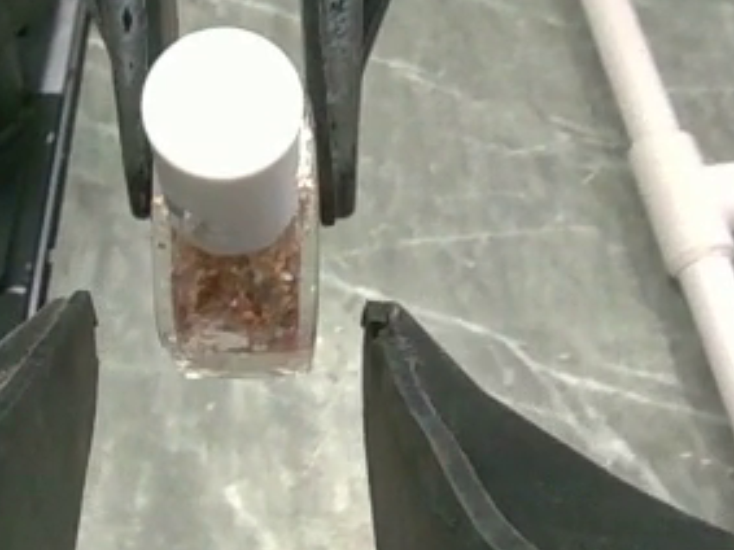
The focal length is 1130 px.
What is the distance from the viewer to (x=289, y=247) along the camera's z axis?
133 mm

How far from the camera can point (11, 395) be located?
10.5cm

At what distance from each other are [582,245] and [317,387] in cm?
15.1

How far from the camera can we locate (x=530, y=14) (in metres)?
0.63

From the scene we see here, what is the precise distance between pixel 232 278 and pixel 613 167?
478mm

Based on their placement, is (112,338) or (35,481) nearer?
(35,481)

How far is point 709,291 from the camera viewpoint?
20.92 inches

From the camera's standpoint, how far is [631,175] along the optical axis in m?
0.59

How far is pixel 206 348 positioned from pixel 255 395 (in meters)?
0.37

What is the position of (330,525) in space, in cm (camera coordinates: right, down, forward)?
(-1.7, 10.6, 49.3)

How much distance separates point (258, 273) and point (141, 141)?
0.03 m

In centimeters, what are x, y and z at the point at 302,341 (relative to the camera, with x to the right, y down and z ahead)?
(-0.9, 0.8, 14.6)

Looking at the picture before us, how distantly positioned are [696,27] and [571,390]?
23.5 centimetres

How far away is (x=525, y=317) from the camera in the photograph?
21.46 inches

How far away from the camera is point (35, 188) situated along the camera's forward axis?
1.784 ft

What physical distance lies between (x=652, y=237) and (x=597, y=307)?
50 millimetres

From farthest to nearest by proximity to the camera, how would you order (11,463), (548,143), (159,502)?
(548,143), (159,502), (11,463)

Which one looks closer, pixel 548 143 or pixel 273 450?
pixel 273 450

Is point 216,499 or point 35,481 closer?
point 35,481

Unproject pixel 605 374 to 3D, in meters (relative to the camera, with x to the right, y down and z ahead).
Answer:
(0.108, 0.045, 0.536)

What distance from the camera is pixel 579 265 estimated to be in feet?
1.84

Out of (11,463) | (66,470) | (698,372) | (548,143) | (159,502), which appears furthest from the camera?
(548,143)

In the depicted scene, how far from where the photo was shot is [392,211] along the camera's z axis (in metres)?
0.57
